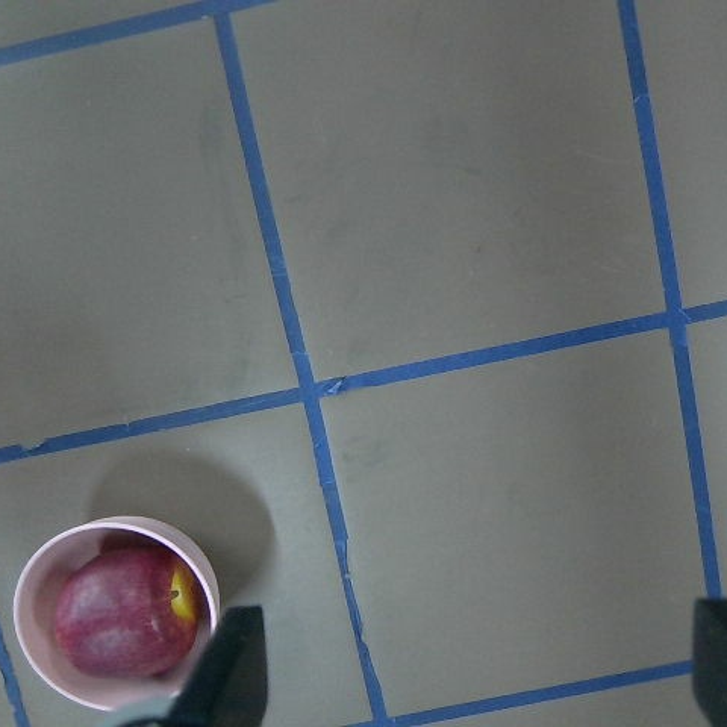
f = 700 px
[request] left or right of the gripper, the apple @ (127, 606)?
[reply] Relative to the gripper, the apple @ (127, 606) is on the left.
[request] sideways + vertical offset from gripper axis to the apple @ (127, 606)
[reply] In the end effector's frame, pointing the fingers straight at the apple @ (127, 606) calls for a shift of 18.7 centimetres left and 10.9 centimetres down.
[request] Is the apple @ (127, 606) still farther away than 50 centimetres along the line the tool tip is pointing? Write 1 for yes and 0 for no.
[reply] 0
